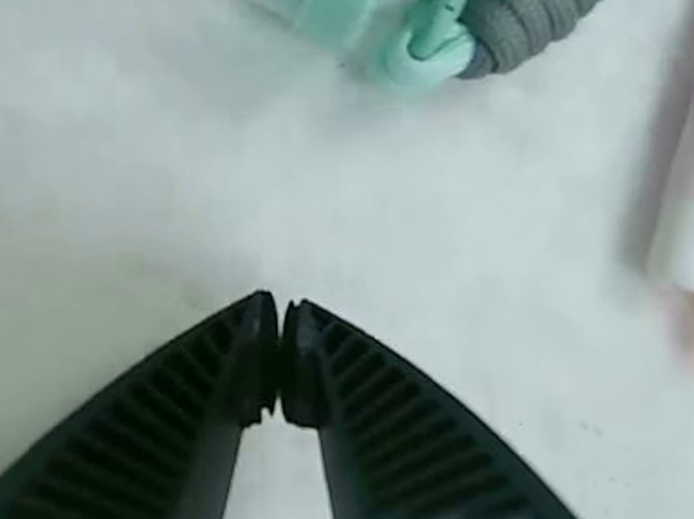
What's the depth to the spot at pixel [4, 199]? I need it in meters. 0.159 m
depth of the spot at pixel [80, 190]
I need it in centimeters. 16.2 cm
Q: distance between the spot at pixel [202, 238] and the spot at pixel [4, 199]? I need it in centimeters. 3.9 cm
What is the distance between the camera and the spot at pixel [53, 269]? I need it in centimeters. 16.0 cm
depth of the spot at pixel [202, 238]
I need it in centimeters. 16.6 cm
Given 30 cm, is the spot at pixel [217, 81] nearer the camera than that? yes
